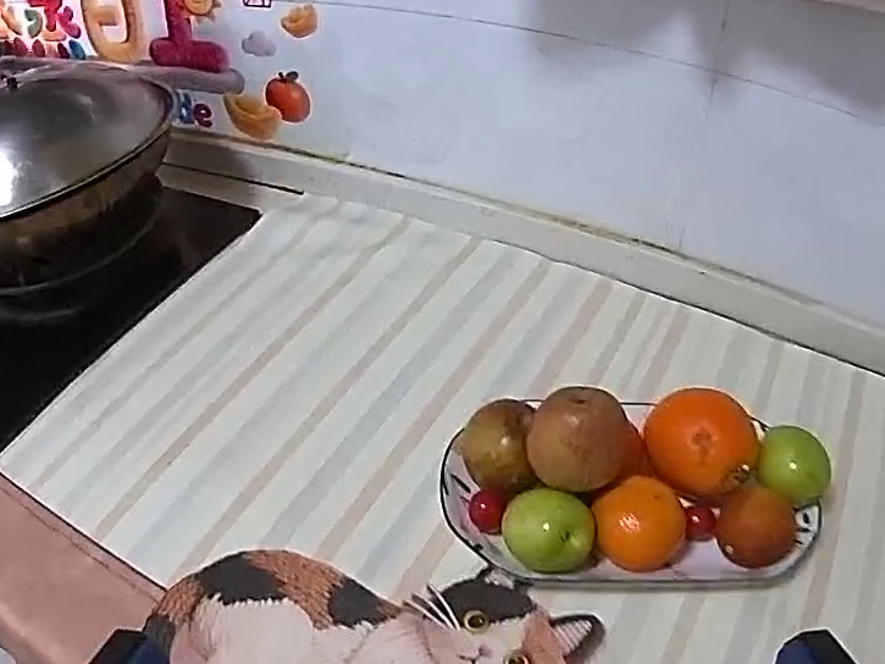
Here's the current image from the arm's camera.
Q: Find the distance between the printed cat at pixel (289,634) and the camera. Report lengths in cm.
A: Roughly 46.5 cm.
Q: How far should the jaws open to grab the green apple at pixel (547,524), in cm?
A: Maybe 5.8 cm.
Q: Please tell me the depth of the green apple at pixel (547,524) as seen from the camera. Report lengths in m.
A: About 0.455 m from the camera.
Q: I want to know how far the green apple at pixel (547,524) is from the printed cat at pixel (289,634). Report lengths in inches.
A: I'd say 7.2 in.
